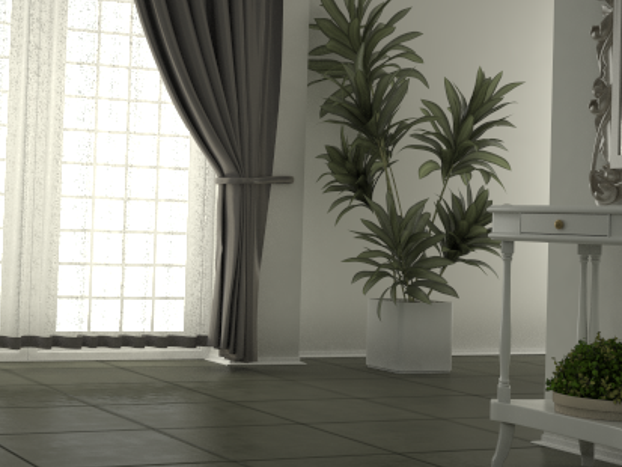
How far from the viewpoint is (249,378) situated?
6.23 meters

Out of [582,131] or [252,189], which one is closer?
[582,131]

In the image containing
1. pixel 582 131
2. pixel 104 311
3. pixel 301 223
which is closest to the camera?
pixel 582 131

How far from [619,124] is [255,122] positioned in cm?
255

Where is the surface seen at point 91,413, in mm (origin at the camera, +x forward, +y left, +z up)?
(4896, 814, -667)

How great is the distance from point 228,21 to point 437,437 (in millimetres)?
2579

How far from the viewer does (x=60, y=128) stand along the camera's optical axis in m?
6.21

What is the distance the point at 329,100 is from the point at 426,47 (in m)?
1.30

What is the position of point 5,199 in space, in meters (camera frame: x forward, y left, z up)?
(6.17, 1.44, 0.16)

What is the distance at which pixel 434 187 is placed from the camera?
7.78 metres

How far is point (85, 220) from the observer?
6.28 meters

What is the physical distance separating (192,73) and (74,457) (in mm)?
2780

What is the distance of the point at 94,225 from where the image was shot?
21.0 ft

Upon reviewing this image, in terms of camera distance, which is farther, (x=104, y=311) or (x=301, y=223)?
(x=301, y=223)

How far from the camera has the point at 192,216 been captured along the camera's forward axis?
659 cm

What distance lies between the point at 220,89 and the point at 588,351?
2.92 m

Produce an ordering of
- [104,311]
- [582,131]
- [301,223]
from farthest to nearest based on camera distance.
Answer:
[301,223]
[104,311]
[582,131]

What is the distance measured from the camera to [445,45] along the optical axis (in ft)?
25.6

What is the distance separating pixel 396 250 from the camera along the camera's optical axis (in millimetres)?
6674

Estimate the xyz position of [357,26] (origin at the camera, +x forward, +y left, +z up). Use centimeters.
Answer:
(690, -24, 107)

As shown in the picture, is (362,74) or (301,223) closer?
(362,74)

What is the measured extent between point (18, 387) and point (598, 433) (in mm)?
2663

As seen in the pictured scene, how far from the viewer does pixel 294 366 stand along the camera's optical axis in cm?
684
